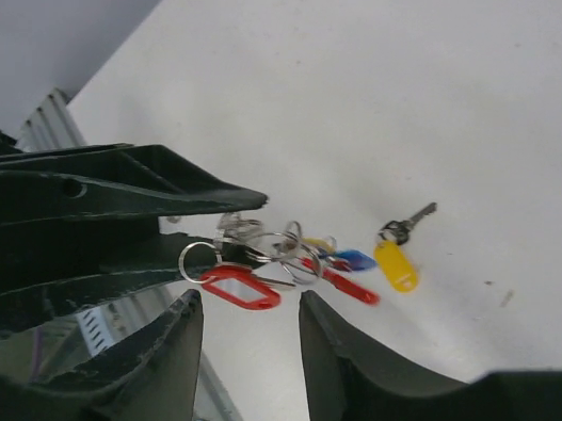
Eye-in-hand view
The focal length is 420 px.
Question: A box must be placed so both the yellow-tagged key at pixel (399, 272) and the red-tagged key at pixel (234, 284) are to its right in the image. Which one should it sit just beside, the red-tagged key at pixel (234, 284) or the yellow-tagged key at pixel (399, 272)?
Answer: the red-tagged key

Question: Suppose scene points in front of the lens get negative z values. Which object's z is the maximum of the two, the red-tagged key at pixel (234, 284) or the yellow-tagged key at pixel (399, 272)?
Answer: the red-tagged key

Question: In a list sorted by decreasing x-coordinate, would an object exactly at the image centre come after or before the yellow-tagged key at pixel (399, 272)?
Answer: after

